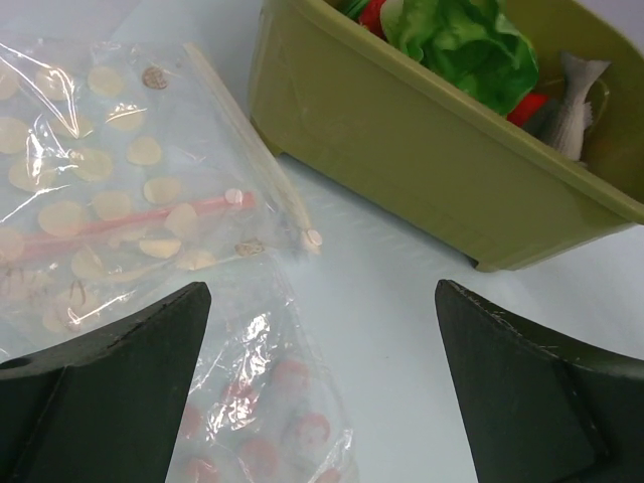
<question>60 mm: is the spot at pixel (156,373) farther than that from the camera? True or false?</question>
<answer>True</answer>
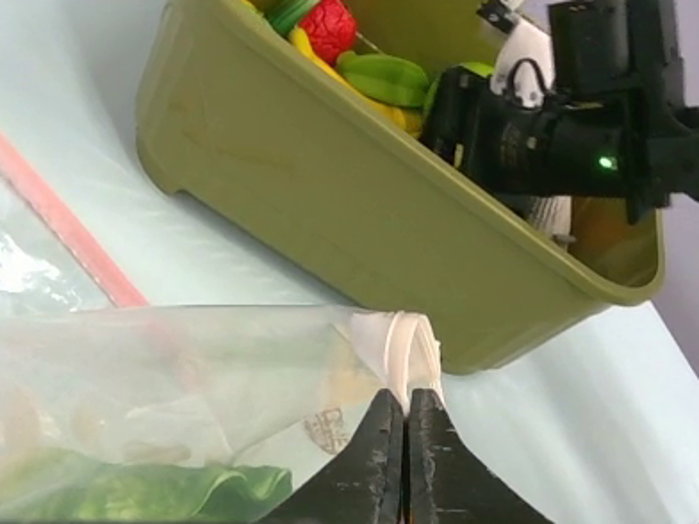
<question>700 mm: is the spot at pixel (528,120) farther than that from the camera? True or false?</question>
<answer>False</answer>
